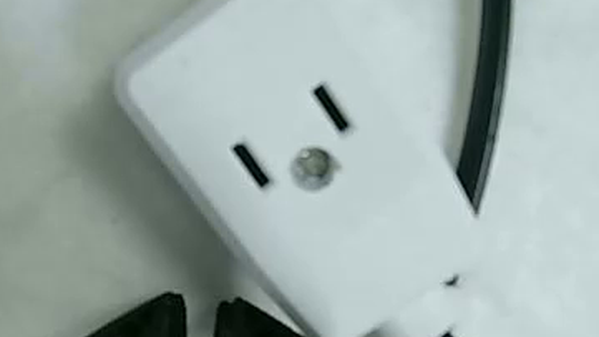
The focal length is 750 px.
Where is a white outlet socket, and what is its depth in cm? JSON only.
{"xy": [306, 170], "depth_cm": 11.0}
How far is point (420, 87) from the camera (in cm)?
12.3
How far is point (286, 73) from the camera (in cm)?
10.5
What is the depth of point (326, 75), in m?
0.10
